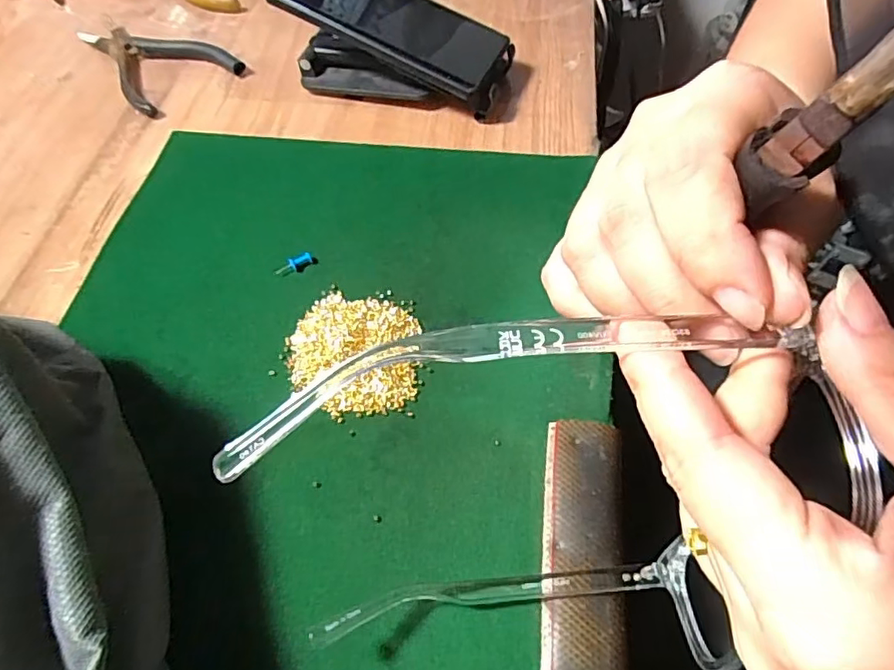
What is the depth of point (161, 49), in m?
0.453
